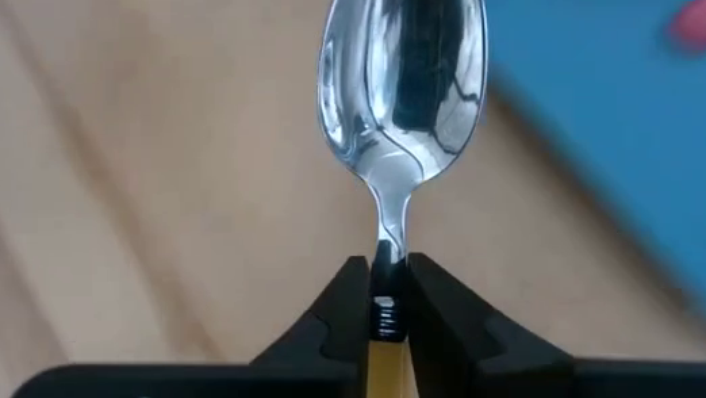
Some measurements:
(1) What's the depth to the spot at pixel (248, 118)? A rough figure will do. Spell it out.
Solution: seventeen centimetres
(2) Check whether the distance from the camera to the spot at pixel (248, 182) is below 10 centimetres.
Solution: nope
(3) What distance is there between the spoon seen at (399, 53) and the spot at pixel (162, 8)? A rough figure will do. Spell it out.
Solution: fourteen centimetres
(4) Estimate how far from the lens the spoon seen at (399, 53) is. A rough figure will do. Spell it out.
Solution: nine centimetres
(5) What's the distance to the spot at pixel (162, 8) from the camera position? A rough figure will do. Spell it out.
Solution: eighteen centimetres
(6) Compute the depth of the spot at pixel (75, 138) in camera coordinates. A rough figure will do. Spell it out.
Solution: seventeen centimetres
